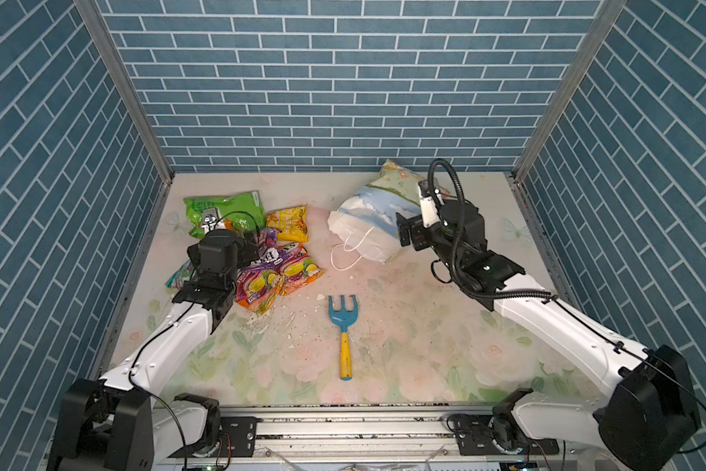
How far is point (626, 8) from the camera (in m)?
0.844
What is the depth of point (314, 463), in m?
0.730
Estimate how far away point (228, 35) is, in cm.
92.8
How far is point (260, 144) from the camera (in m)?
1.207
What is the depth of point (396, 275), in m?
0.998
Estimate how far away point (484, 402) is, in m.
0.820
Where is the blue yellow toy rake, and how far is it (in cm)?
(344, 318), 89.8 cm
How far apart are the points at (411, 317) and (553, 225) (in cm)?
54.7
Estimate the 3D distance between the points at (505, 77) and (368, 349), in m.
0.806
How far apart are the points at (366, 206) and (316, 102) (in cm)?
34.2
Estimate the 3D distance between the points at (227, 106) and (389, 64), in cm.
48.0
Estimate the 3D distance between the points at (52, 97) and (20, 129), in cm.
11.7
